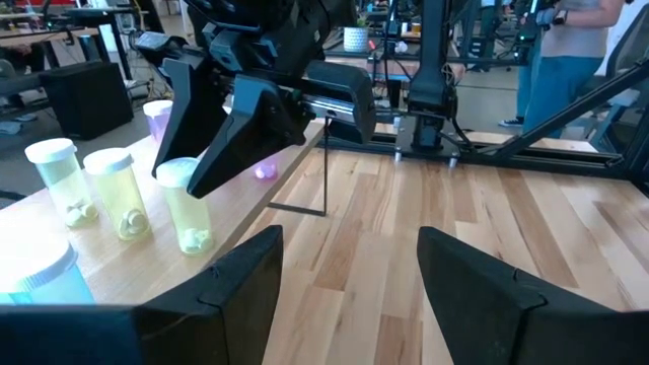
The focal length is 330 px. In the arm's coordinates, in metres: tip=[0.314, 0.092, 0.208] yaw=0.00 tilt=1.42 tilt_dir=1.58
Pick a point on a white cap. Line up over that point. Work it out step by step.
White cap: pixel (48, 151)
Going straight down, the gripper lands: below the picture
Error right in the picture ≈ -0.198 m
Error up in the picture ≈ 0.114 m
Picture right, in the arm's axes = (cos(yaw), sin(yaw)) = (cos(0.00), sin(0.00)) = (1.000, 0.000)
Picture up, in the arm's axes = (-sin(yaw), cos(yaw)) = (0.000, 1.000)
Move = error right × picture right + error up × picture up = -0.198 × (1.000, 0.000) + 0.114 × (0.000, 1.000) = (-0.198, 0.114) m
Goal = tip + move = (0.314, 0.092) + (-0.198, 0.114) = (0.116, 0.206) m
Length of the move = √((-0.198)² + 0.114²) = 0.228 m
Lined up before the move (within 0.02 m)? 0.228 ≥ 0.02, so no
